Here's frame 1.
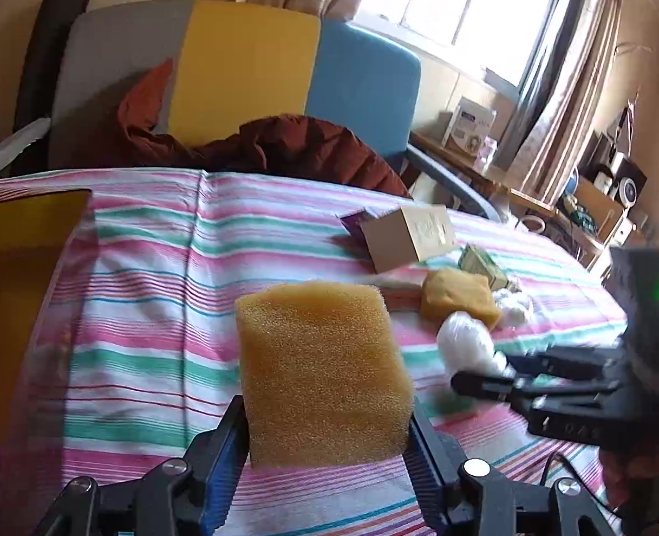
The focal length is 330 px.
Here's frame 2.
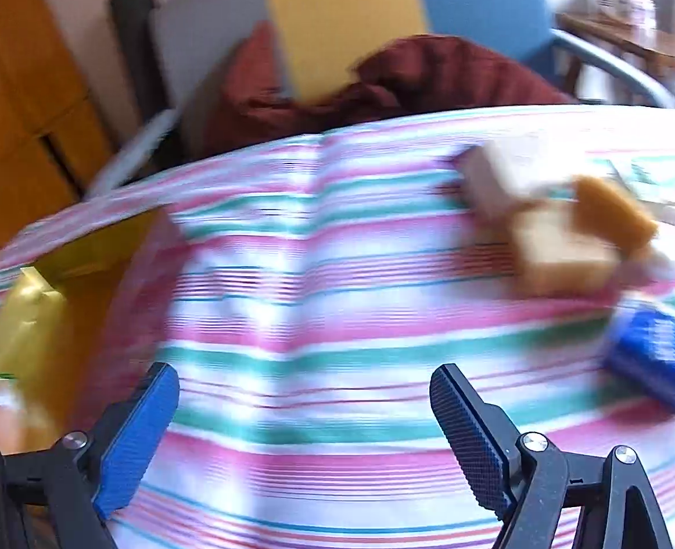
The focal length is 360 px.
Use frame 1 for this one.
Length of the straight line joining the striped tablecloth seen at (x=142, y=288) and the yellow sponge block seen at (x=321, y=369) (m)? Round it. 0.17
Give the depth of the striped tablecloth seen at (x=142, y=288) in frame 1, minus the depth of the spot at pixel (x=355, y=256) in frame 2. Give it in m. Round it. -0.06
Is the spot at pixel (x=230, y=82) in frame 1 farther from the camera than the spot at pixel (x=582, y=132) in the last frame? Yes
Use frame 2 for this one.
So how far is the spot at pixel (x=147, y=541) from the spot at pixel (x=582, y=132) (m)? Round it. 0.54
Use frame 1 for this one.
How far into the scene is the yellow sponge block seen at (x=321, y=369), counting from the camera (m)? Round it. 0.10
